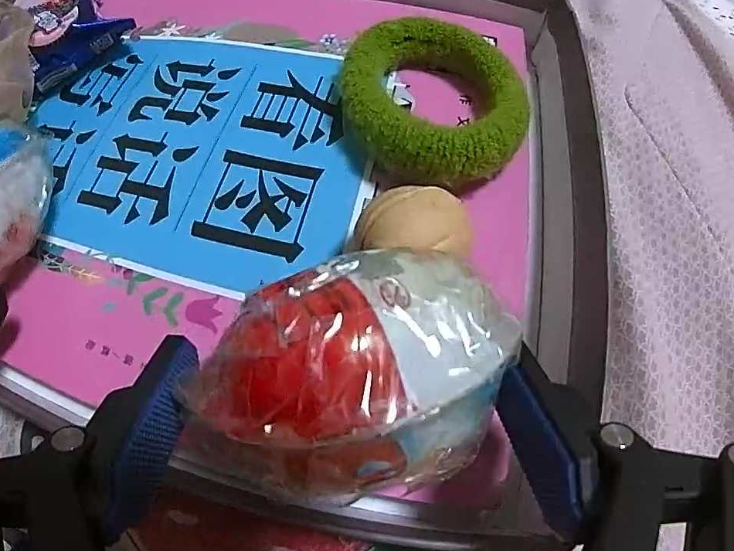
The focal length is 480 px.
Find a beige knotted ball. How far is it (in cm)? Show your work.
Pixel: (416, 221)
Opposite edges: (360, 216), (471, 225)
Span in the image = √((471 - 360)² + (225 - 216)²) = 111 px
Real span ≈ 3.1 cm
Distance = focal length · real span / span in the image = 480 · 3.1 / 111 = 13.4 cm
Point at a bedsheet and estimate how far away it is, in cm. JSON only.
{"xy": [698, 140], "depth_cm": 17.7}
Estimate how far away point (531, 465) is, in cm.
7.7
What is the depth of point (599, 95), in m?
0.185
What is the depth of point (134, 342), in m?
0.134
